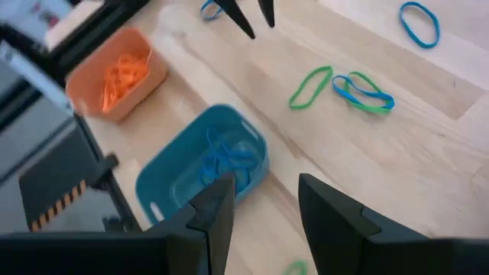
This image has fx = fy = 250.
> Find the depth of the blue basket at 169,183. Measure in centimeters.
33.4 centimeters
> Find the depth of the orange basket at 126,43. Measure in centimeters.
41.8 centimeters
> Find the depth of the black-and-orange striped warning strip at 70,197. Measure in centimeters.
148.7 centimeters
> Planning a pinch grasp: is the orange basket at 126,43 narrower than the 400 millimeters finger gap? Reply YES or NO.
YES
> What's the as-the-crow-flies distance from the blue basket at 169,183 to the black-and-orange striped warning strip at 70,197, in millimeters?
1525 millimeters
